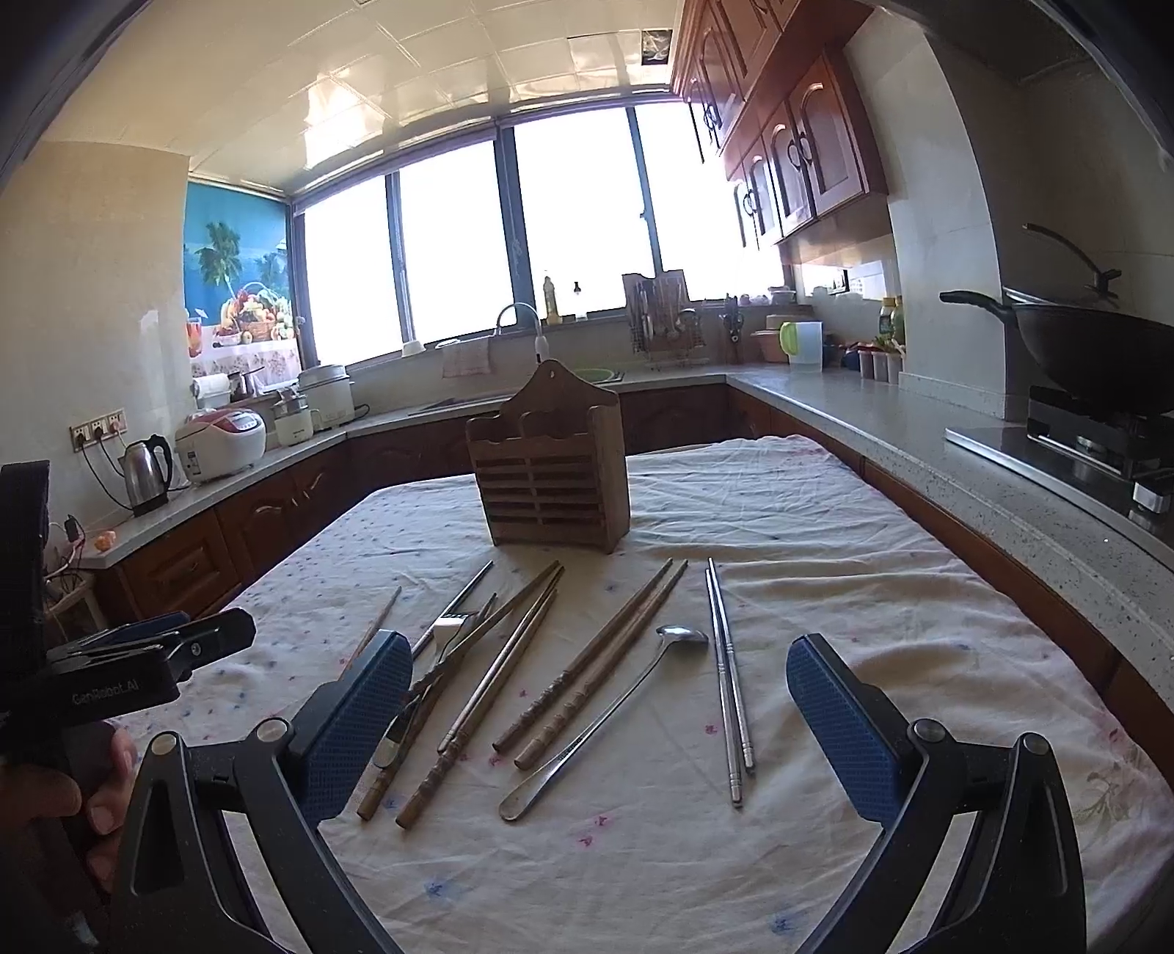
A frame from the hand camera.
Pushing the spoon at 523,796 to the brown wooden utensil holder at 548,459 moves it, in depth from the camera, farther
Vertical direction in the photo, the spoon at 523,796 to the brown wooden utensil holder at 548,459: up.
